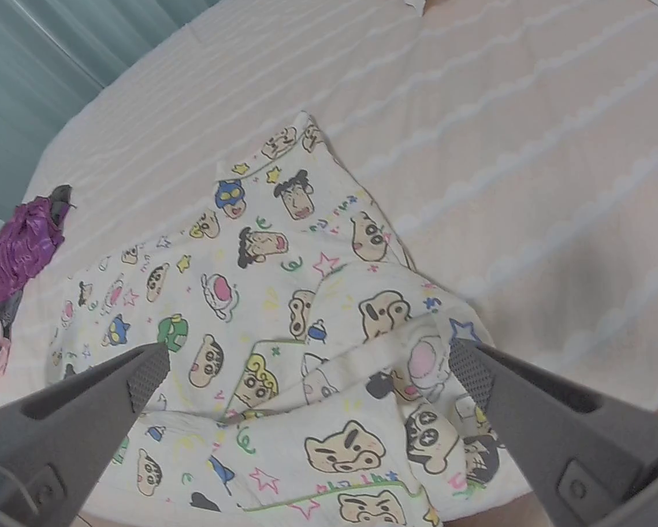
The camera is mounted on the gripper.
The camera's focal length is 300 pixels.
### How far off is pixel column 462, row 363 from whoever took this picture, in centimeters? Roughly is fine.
10

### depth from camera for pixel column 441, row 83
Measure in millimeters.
293

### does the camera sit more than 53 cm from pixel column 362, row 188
no

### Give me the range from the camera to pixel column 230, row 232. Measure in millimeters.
334

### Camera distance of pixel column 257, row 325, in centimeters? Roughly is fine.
28

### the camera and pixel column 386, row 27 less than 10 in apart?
no

